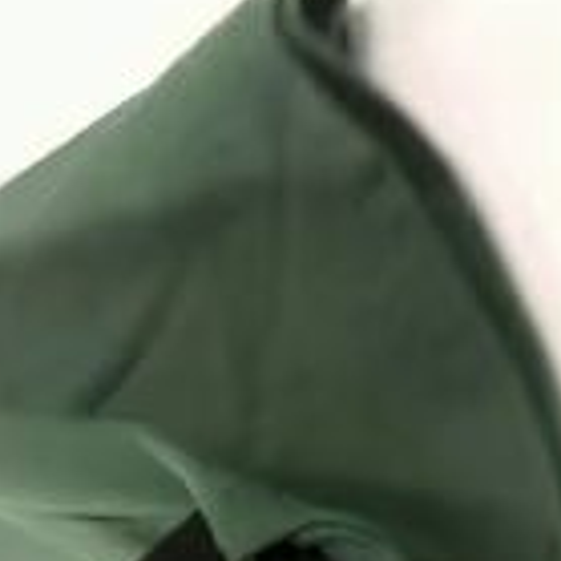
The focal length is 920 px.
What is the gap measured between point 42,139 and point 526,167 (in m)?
0.173

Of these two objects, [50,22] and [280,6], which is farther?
[50,22]

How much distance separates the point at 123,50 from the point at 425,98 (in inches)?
3.95

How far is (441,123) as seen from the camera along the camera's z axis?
0.599 feet

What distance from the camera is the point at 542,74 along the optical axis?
0.538ft

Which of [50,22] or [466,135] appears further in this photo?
[50,22]

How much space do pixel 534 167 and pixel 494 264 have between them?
0.022 m

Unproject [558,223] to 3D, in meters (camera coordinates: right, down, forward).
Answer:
(0.049, -0.010, 0.169)

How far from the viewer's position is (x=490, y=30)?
169 millimetres

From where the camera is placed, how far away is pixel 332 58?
193mm

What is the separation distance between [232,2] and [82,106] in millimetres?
74

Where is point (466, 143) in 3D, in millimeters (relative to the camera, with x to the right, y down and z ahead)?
(35, -26, 180)

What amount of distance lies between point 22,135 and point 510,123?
0.600 feet

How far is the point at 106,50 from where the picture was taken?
10.07 inches

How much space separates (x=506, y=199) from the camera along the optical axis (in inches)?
6.95

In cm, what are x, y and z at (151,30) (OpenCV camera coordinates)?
(-3.3, -6.4, 23.9)

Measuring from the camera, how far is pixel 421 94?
7.25 inches

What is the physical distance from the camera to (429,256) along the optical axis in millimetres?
193

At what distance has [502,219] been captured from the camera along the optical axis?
17.8cm

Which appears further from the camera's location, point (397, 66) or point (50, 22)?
point (50, 22)

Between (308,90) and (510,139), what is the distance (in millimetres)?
48
